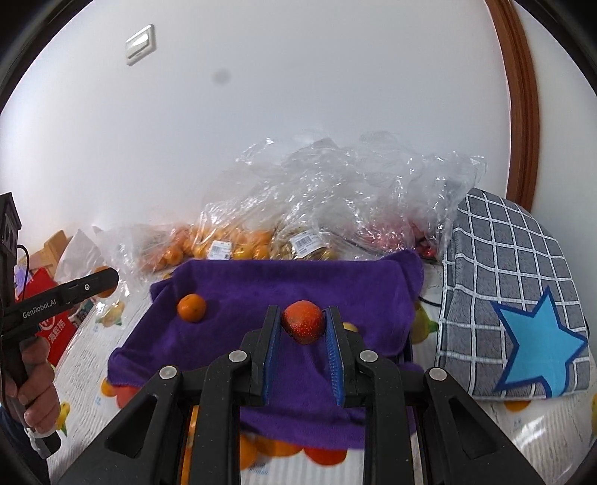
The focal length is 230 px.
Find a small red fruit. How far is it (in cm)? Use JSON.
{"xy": [303, 322], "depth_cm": 11.1}
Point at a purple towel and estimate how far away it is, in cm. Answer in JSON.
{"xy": [374, 295], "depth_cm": 26.9}
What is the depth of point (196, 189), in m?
0.454
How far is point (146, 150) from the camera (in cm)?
40.9
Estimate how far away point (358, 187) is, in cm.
33.3
